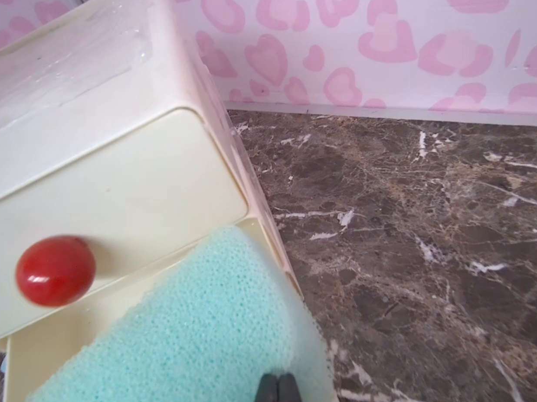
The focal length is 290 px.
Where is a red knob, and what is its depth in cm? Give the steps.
Pixel: (57, 265)
Opposite edges: (45, 239), (66, 304)
Apparent size = sqrt((66 - 45)^2 + (304 - 239)^2) = 68 px
Physical size ≈ 3.1 cm
Depth = focal length * physical size / apparent size = 290 * 3.1 / 68 = 13.2 cm
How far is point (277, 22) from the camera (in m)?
0.395
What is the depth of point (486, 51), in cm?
32.0
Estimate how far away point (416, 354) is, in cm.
24.2
